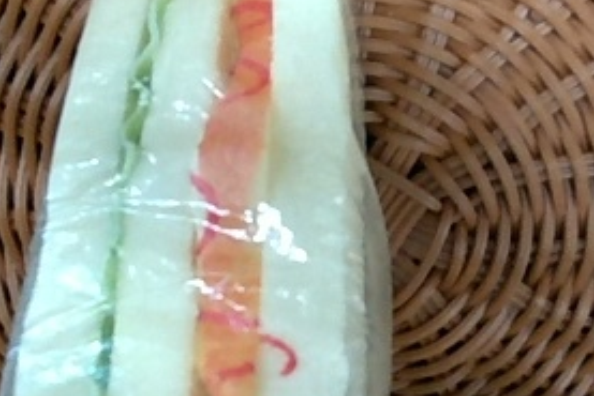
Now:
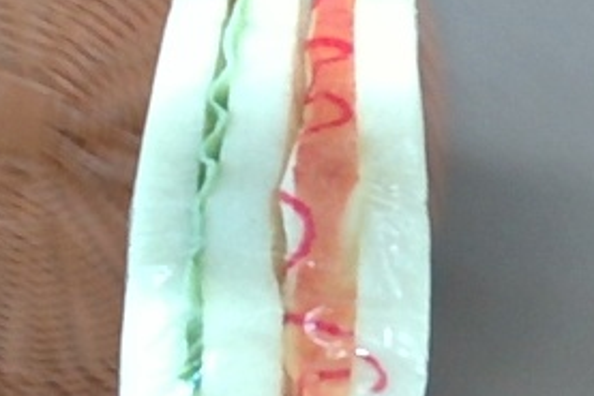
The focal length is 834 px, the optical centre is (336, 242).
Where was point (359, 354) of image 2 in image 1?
moved
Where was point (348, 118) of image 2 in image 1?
moved
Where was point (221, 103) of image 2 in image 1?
moved
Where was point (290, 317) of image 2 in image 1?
moved
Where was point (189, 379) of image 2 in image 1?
moved
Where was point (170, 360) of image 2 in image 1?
moved
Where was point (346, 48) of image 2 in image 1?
moved
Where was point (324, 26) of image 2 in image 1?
moved
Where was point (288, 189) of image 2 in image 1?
moved
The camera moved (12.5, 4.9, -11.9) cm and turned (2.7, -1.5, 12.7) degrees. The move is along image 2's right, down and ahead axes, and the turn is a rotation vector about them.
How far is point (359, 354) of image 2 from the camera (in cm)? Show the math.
Match in image 1: it moved, so can't triangulate
Estimated depth ~ 12.3 cm
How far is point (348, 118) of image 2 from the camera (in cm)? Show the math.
Match in image 1: it moved, so can't triangulate
Estimated depth ~ 13.3 cm
